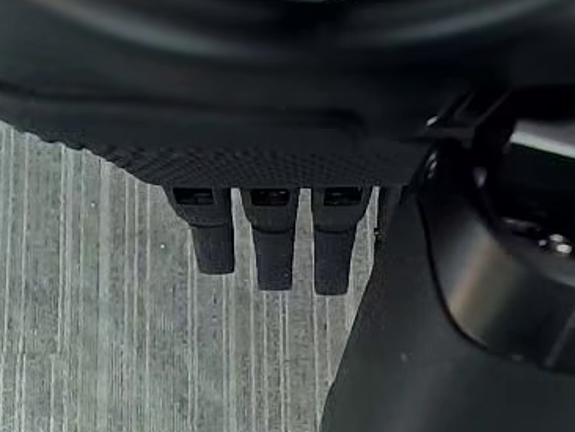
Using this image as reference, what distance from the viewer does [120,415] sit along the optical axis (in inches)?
21.43

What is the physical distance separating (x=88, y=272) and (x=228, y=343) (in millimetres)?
188

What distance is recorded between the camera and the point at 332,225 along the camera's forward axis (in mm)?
138

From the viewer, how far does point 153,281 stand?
0.574 metres

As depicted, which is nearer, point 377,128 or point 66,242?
point 377,128

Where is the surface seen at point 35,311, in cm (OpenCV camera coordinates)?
(-29.9, 11.6, 57.0)

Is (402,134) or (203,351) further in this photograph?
(203,351)

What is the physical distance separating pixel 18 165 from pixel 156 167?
615 mm

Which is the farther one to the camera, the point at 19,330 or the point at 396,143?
the point at 19,330

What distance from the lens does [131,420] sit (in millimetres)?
543

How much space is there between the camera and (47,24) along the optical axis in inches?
2.07

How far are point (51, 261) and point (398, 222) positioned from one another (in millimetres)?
600

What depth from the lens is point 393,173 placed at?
0.075 metres

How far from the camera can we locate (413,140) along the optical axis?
2.53 inches

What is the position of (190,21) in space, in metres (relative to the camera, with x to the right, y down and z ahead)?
(-0.010, -0.019, 0.052)

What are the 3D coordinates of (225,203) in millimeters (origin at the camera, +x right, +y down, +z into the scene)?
(-17, -3, 130)

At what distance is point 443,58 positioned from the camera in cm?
5.3

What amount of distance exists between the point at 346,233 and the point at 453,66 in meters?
0.097

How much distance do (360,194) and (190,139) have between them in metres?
0.053

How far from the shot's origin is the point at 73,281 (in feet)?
1.889
